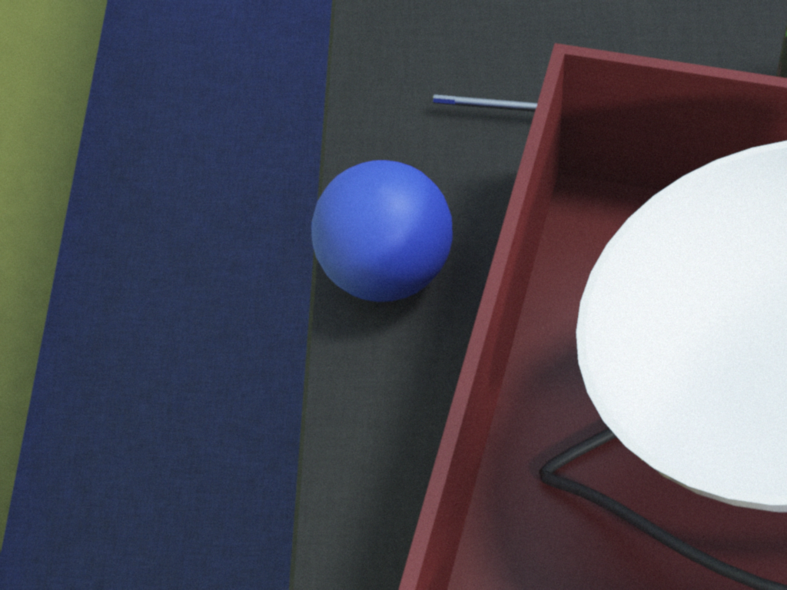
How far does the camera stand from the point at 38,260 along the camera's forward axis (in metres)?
1.539

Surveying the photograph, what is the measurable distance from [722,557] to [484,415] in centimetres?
10.0

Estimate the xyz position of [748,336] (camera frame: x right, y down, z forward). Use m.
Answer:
(0.128, 0.015, 0.581)

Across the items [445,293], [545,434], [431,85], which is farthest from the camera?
[431,85]

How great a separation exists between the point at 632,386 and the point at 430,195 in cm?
12.1

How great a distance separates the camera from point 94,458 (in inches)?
57.83

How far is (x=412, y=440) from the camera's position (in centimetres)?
62.5

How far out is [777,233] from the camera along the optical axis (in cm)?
59.3

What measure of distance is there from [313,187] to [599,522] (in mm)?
1083

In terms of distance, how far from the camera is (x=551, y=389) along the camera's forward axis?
2.077 ft

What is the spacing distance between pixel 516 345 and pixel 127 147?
3.653 feet

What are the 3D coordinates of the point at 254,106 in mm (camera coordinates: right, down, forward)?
(-148, -201, 1723)

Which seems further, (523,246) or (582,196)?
(582,196)

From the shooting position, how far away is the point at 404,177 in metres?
0.634

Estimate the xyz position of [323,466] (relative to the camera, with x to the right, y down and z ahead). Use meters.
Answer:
(-0.027, 0.066, 0.620)

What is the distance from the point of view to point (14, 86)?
146.3cm

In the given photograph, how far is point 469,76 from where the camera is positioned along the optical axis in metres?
0.741

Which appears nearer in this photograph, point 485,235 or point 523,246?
point 523,246

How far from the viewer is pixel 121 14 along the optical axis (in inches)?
71.54

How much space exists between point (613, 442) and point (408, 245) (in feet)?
0.357

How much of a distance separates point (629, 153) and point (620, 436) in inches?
7.26

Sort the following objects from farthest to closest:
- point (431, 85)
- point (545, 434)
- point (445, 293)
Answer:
1. point (431, 85)
2. point (445, 293)
3. point (545, 434)
